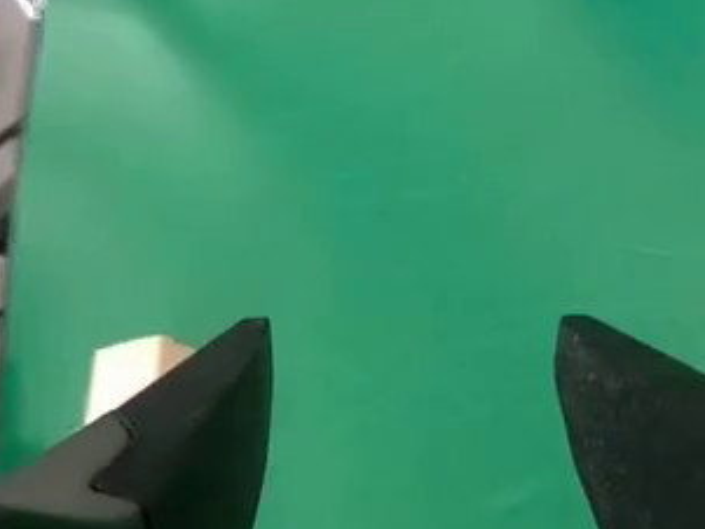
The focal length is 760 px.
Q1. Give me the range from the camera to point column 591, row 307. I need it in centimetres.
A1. 20.9 centimetres

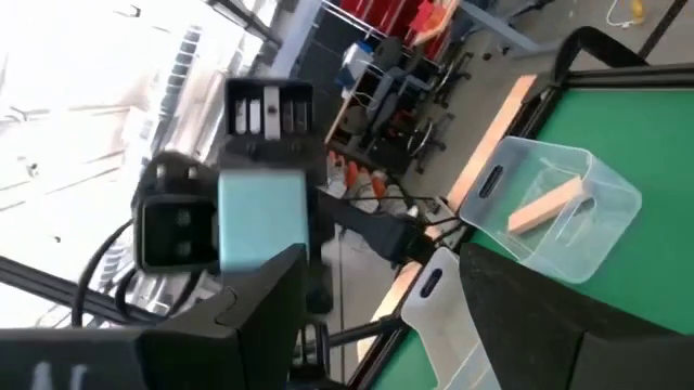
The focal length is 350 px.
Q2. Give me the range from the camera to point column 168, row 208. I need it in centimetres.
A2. 20.4 centimetres

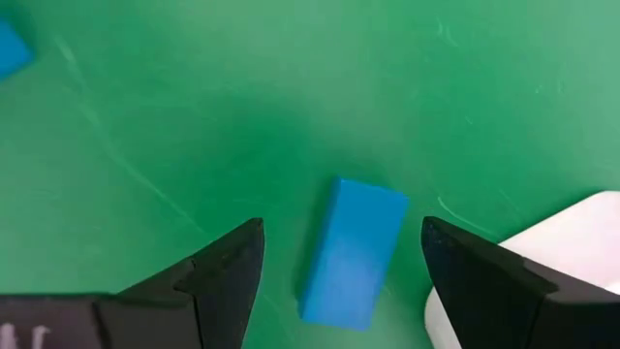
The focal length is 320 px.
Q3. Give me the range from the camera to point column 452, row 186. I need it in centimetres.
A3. 14.0 centimetres

